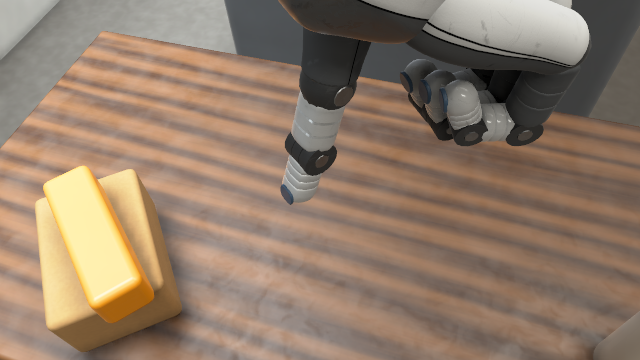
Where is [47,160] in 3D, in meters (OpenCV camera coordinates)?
(-0.463, -0.033, 0.852)

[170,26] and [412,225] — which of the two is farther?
[170,26]

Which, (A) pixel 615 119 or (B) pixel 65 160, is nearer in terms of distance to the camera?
(B) pixel 65 160

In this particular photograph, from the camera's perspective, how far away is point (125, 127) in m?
0.888

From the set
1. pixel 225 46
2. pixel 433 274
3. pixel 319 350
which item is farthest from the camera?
pixel 225 46

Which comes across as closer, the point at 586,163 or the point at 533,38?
the point at 533,38

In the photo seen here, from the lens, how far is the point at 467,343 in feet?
2.097

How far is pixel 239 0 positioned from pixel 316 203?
1089 millimetres

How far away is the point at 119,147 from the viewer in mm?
862

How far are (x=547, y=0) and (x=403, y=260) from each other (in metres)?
0.541

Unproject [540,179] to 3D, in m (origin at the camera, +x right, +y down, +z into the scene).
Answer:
(0.343, -0.001, 0.781)

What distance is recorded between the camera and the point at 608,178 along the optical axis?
775 millimetres

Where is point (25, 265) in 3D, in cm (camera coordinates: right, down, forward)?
(-43.2, 12.5, 73.6)

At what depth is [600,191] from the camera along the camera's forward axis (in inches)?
30.02

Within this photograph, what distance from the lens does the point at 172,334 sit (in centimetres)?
66.5

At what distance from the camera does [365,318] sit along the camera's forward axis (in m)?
0.665

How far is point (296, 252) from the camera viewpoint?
727mm

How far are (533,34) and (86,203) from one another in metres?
0.551

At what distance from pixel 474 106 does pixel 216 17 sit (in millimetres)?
2267

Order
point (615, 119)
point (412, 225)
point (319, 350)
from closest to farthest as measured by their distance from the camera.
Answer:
point (319, 350) → point (412, 225) → point (615, 119)

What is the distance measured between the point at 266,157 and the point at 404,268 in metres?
0.293

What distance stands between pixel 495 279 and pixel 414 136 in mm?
274

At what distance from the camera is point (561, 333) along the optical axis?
641mm
